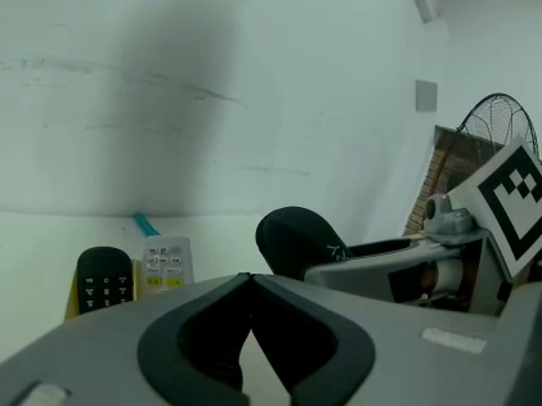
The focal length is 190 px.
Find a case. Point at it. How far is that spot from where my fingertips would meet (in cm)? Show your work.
Where the fingertips would meet: at (259, 275), depth ≈ 11.0 cm
Case: at (298, 240), depth ≈ 15.4 cm
Forward = object depth - fingertip depth = 15.4 - 11.0 = 4.4 cm
Right of the fingertips ≈ 3.5 cm
Down from the fingertips ≈ -0.8 cm
Straight-line distance = √(forward² + right² + down²) = √(4.4² + 3.5² + (-0.8)²) = 5.7 cm
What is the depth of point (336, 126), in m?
0.62
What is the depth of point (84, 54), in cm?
22.9
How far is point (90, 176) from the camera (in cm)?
30.8
